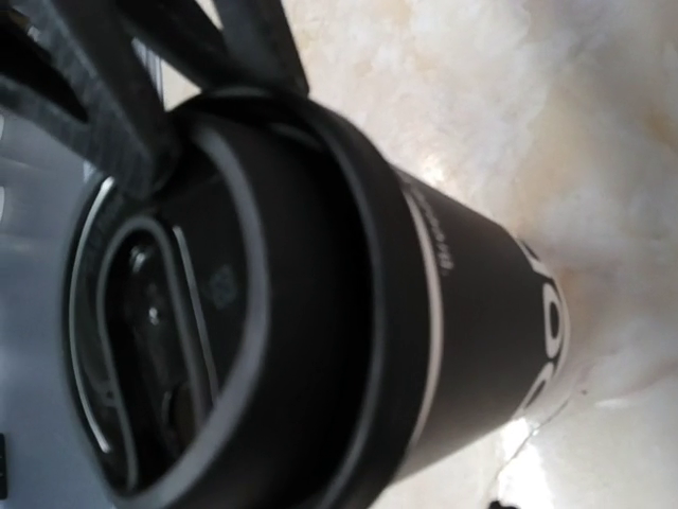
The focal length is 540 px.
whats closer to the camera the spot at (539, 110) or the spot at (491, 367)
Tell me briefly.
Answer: The spot at (491, 367) is closer to the camera.
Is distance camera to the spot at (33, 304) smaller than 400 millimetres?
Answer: No
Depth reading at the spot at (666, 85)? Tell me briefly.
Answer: Maybe 142 millimetres.
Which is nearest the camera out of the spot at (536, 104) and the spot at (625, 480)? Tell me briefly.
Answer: The spot at (625, 480) sits closer.
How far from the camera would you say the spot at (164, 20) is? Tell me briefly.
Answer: Roughly 118 millimetres.
